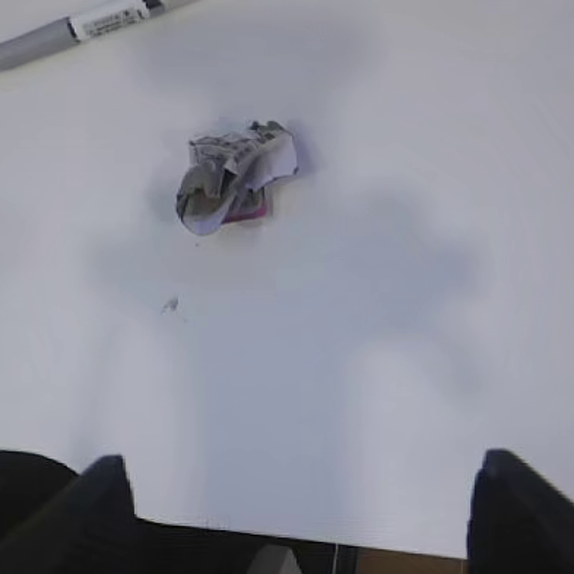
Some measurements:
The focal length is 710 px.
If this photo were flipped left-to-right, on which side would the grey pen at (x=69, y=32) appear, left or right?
Right.
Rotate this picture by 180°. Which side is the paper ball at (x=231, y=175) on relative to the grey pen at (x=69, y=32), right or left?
Left.
